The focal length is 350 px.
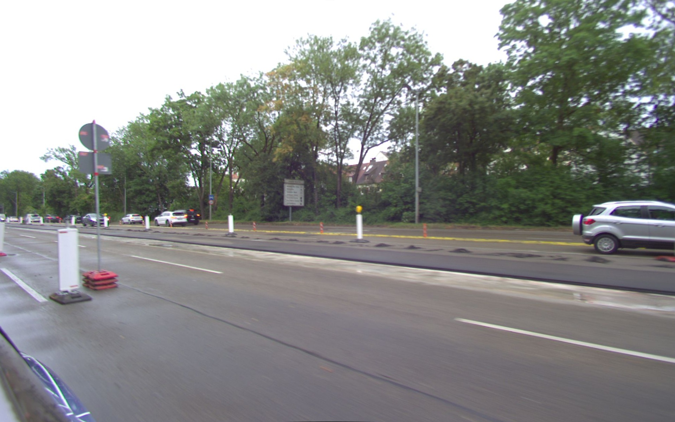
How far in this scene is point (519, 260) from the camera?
9.85 m

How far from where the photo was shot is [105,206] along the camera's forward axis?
69004 mm

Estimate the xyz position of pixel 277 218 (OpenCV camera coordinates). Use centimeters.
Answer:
(-586, 88, 3766)

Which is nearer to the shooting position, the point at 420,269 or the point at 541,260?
the point at 420,269

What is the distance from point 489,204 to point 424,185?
6874 millimetres

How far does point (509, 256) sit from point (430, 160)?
21.3 m

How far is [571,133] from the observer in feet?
68.5

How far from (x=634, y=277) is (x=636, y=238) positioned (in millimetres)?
4101

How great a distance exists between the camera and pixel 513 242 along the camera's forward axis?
14888 mm

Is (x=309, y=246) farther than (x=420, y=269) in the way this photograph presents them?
Yes

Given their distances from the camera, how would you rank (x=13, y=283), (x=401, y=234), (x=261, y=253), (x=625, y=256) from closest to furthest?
(x=13, y=283)
(x=625, y=256)
(x=261, y=253)
(x=401, y=234)

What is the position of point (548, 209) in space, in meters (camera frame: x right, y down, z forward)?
(12.62, -0.03, 20.44)

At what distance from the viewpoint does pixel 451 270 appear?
8.90 m

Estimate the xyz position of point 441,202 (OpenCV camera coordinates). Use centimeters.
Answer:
(783, -54, 2522)

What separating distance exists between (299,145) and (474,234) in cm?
1817

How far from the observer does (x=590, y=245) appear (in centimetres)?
1119

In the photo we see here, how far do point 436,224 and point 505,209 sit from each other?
4.62 m

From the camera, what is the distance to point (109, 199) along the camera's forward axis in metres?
66.6

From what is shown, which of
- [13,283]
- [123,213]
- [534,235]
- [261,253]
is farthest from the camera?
[123,213]

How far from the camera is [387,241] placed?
56.1ft

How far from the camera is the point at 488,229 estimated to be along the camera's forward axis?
22.5 m

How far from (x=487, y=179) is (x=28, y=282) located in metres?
24.0

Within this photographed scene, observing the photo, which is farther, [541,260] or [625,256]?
[625,256]
